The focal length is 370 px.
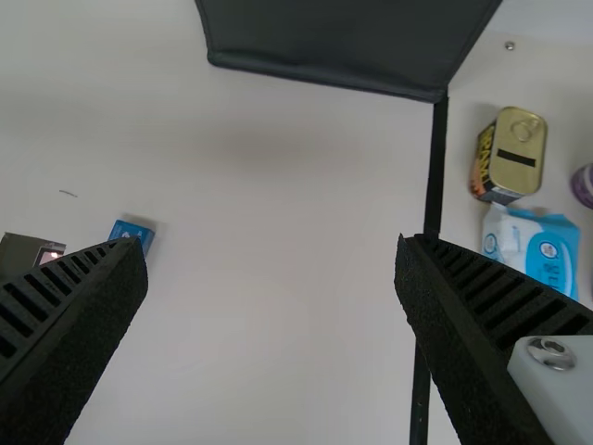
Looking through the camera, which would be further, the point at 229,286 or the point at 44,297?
the point at 229,286

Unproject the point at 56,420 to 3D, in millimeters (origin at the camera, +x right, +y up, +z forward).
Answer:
(-46, -38, 69)

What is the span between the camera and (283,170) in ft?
1.396

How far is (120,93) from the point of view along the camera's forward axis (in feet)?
1.460

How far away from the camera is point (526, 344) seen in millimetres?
63

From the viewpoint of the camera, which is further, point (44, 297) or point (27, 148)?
point (27, 148)

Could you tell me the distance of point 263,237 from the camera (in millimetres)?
402

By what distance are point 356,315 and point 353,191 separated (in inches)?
5.48

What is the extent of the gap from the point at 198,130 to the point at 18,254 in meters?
0.237

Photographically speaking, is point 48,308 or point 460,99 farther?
point 460,99

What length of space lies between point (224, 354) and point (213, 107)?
28.7cm

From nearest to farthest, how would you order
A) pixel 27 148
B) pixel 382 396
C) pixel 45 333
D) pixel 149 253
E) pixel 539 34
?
pixel 45 333 < pixel 382 396 < pixel 149 253 < pixel 27 148 < pixel 539 34

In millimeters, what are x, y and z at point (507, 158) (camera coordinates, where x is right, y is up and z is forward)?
(227, 69, 390)

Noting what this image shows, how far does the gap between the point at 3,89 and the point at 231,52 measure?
281 millimetres

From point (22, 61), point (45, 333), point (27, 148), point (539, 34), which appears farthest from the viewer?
point (539, 34)

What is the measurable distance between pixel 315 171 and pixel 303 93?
10.7 cm

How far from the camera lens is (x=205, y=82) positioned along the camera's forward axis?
45.4 centimetres

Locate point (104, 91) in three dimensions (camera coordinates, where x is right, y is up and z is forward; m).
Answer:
(-0.238, 0.161, 0.445)

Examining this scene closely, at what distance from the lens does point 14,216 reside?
15.64 inches

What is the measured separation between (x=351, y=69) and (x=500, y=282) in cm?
40.5

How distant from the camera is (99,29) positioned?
47.0 cm

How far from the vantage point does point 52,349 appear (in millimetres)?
68

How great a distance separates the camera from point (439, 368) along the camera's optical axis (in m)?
0.082
